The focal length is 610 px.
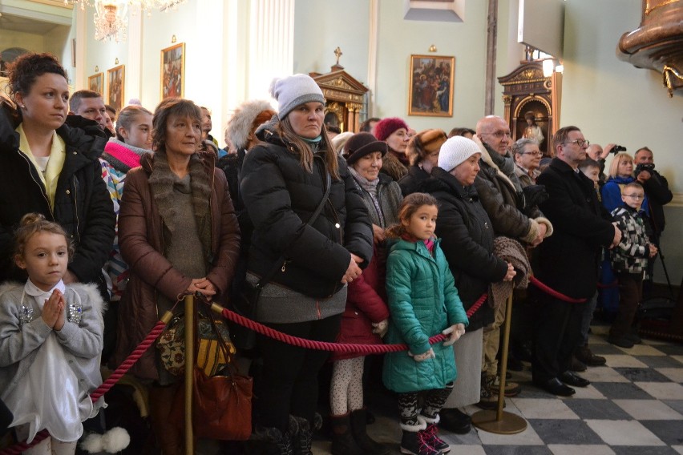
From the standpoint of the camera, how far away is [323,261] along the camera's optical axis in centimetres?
263

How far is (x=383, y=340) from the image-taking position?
10.7 ft

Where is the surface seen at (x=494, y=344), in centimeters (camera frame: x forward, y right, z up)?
(405, 102, -78)

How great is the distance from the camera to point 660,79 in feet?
23.5

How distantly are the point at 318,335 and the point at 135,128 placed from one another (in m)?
1.61

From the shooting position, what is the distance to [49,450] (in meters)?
2.30

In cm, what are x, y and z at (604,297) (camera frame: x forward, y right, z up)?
(638, 277, -74)

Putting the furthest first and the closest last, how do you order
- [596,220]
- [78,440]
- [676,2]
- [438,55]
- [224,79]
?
[438,55] > [224,79] > [676,2] > [596,220] > [78,440]

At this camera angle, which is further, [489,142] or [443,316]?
[489,142]

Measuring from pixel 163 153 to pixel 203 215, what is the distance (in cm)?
36

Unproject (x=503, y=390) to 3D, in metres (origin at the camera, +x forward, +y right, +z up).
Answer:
(3.65, 0.97, -0.98)

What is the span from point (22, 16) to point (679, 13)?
1572cm

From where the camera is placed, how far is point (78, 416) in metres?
2.29

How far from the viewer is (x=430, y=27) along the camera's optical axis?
48.7 feet

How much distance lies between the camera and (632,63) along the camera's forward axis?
6965 mm

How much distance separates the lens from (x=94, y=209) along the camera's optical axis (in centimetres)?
270

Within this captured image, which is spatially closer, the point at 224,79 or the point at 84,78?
the point at 224,79

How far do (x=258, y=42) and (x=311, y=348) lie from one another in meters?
8.14

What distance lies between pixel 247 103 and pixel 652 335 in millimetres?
4658

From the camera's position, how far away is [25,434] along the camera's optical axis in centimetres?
226

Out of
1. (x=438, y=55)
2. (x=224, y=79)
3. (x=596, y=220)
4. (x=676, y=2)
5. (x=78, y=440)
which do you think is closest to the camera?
(x=78, y=440)

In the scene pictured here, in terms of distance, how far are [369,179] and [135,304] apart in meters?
1.52

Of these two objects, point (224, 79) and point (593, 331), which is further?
point (224, 79)
